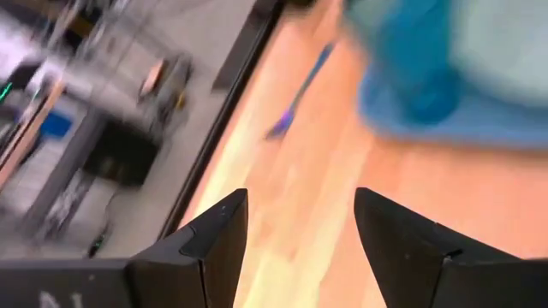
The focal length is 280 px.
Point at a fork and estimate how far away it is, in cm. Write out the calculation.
Location: (300, 90)
Opposite edges: (272, 139), (332, 47)
Size in the image = sqrt((332 - 272)**2 + (139 - 47)**2) = 110 px
True size ~ 18.9 cm
Distance = focal length * true size / size in the image = 280 * 18.9 / 110 = 48.1 cm
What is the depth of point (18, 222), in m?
2.054
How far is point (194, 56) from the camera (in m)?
2.913
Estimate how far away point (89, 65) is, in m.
2.470
